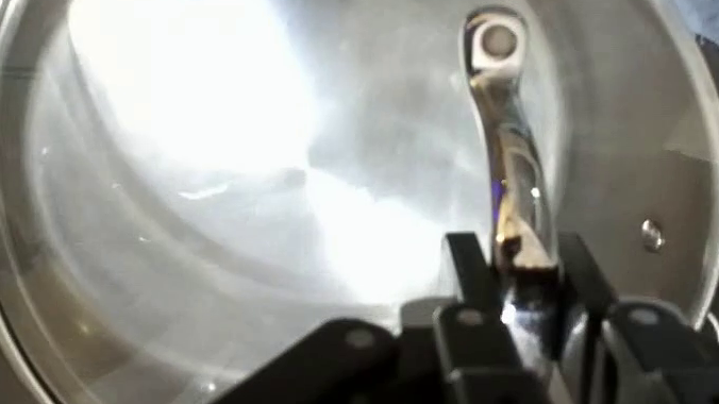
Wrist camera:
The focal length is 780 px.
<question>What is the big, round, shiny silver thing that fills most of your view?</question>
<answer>A metal pot or bowl</answer>
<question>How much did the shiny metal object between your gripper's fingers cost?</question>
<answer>Can't tell from the photo</answer>
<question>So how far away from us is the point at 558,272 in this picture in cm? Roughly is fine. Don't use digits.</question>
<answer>Fifteen centimetres</answer>
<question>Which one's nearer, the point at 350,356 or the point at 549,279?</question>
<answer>The point at 350,356</answer>
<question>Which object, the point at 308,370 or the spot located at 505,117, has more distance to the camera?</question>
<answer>The spot located at 505,117</answer>
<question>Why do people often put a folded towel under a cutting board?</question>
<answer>It keeps the board from sliding around while they chop.</answer>
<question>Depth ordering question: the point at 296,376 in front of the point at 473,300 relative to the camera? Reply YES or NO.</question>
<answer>YES</answer>
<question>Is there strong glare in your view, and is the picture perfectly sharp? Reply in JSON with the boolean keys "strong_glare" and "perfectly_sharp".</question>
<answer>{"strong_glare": true, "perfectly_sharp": false}</answer>
